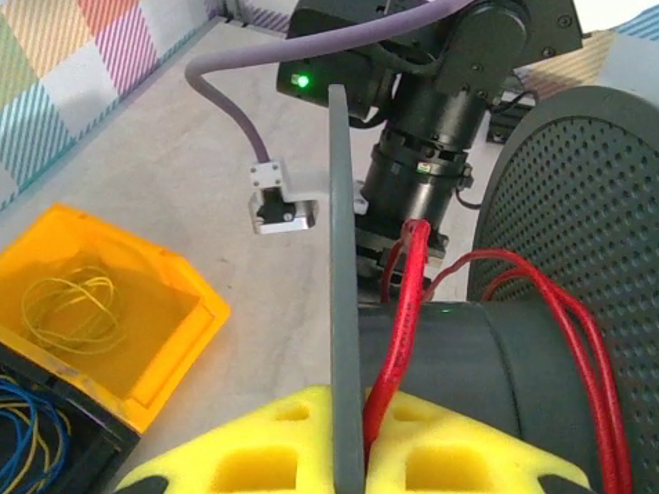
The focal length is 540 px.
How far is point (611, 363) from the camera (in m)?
0.120
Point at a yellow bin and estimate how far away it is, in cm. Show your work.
Position in the image: (169, 315)
Opposite edges: (8, 247), (191, 365)
Size in pixels = sqrt((191 - 8)^2 + (365 - 247)^2) = 218 px
Actual size ≈ 18.5 cm
Distance = focal length * actual size / size in pixels = 540 * 18.5 / 218 = 45.8 cm
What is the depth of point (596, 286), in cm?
12.6
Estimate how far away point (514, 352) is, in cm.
12.7
